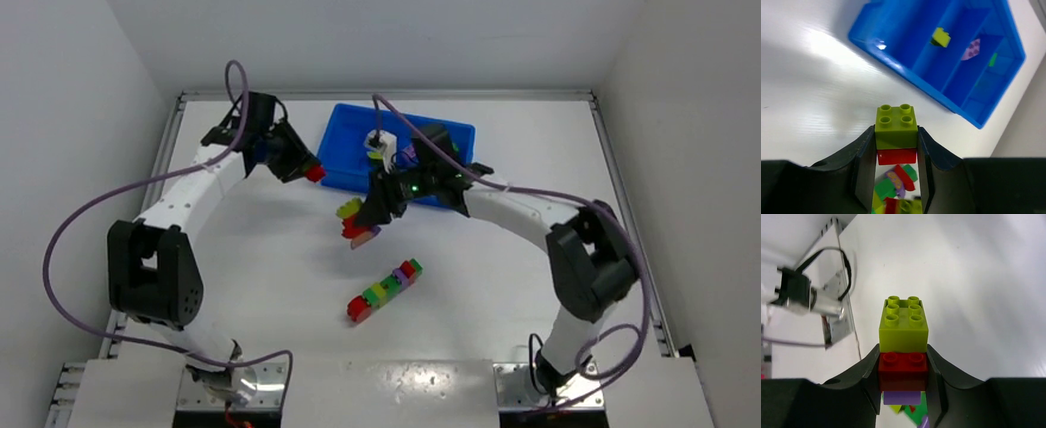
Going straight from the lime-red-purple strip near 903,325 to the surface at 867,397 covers 5 centimetres.
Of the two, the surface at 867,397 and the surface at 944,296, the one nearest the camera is the surface at 867,397.
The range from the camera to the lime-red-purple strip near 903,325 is 12 centimetres.
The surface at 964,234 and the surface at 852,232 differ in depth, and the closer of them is the surface at 964,234.
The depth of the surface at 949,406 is 6 centimetres.
